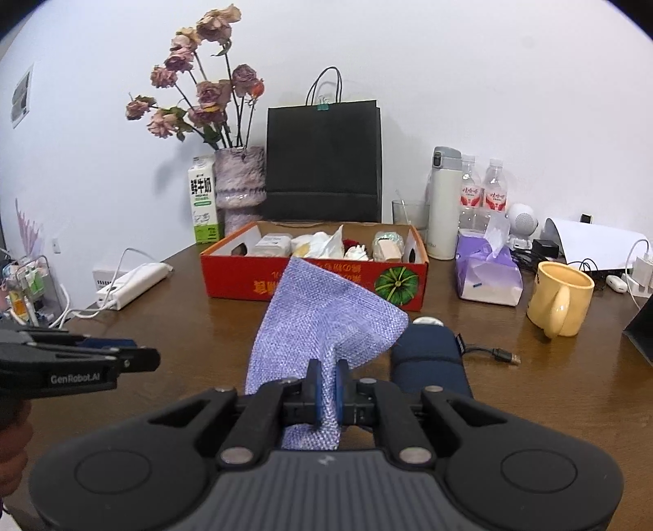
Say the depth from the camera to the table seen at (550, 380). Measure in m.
Looks like 0.260 m.
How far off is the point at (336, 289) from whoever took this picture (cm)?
I'd estimate 18.6 cm.
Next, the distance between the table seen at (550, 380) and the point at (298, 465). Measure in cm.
The distance is about 33.1 cm.
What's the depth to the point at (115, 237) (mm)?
About 974 mm from the camera.
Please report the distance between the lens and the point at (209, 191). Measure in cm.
I'd estimate 70.0 cm.
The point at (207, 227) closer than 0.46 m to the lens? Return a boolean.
False
